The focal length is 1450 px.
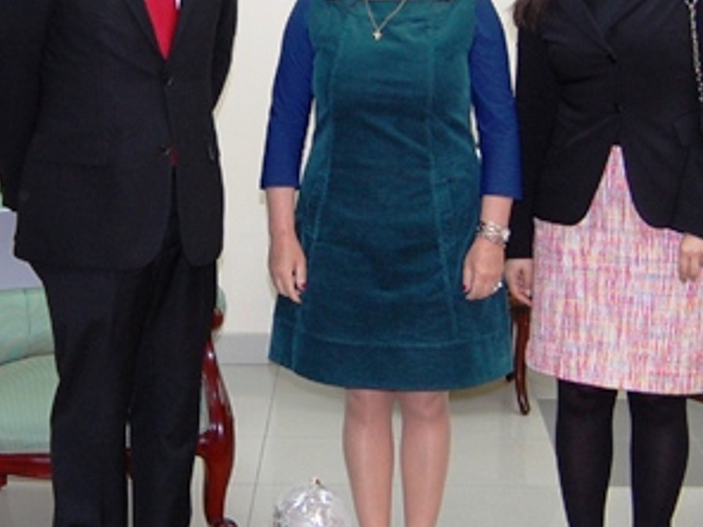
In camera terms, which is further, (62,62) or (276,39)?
(276,39)

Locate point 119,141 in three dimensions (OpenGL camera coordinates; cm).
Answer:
(-41, 22, -253)

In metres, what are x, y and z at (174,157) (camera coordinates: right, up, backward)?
(-0.32, 0.19, -2.58)

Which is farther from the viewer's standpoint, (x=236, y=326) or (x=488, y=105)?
(x=236, y=326)

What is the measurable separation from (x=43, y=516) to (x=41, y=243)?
1.15 meters

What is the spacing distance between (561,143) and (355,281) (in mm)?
470

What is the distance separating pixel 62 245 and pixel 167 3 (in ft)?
1.56

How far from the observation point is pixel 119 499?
2781 millimetres

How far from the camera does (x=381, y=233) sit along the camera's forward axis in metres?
2.66

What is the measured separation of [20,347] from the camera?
3.44m

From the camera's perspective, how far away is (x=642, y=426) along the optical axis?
9.42ft

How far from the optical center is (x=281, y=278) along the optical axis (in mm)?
2748

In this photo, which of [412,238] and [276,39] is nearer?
[412,238]

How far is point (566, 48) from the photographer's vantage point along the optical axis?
2691 millimetres

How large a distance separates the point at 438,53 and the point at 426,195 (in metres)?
0.26

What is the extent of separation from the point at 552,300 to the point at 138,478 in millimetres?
869

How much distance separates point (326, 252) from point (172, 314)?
1.03 ft

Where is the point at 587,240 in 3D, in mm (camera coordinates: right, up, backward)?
(439, 44, -2760)

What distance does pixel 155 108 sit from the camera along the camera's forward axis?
2.54 metres

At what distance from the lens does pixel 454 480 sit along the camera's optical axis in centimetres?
381

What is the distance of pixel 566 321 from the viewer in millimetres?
2801
